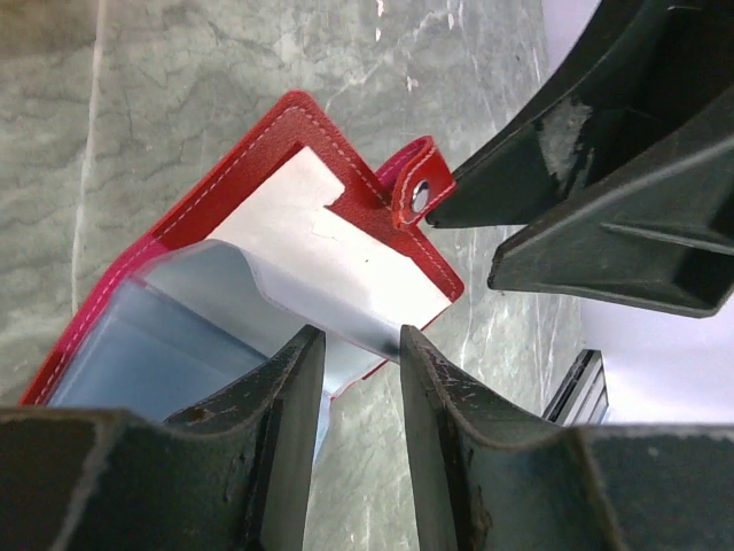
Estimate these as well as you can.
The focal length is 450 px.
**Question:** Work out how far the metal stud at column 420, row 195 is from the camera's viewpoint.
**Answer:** 13.3 centimeters, roughly.

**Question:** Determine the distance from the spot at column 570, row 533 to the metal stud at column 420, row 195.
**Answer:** 10.8 centimeters or so.

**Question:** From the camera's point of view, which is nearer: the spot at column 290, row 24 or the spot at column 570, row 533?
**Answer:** the spot at column 570, row 533

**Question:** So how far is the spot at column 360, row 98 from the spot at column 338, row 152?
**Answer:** Looks like 10.2 centimeters.

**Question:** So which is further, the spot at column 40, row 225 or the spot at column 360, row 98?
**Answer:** The farther one is the spot at column 360, row 98.

